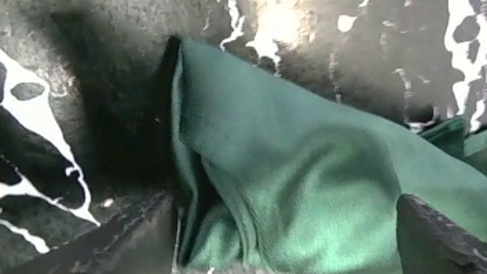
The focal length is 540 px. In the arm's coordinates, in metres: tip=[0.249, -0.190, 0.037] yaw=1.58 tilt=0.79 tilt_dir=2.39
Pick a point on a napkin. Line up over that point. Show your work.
Napkin: at (321, 179)
Going straight down, the gripper lands at: (279, 199)
Gap right in the picture ~ 0.012 m
Gap up in the picture ~ 0.004 m
Picture right, in the arm's axes = (cos(yaw), sin(yaw)) = (cos(1.58), sin(1.58)) = (-0.009, 1.000)
Picture up, in the arm's axes = (-sin(yaw), cos(yaw)) = (-1.000, -0.009)
Move = gap right * picture right + gap up * picture up = 0.012 * (-0.009, 1.000) + 0.004 * (-1.000, -0.009) = (-0.004, 0.012) m
Target = tip + move = (0.249, -0.190) + (-0.004, 0.012) = (0.245, -0.178) m
Distance to move = sqrt((-0.004)**2 + 0.012**2) = 0.013 m
Lined up before moving (within 0.02 m)? 0.013 < 0.02, so yes
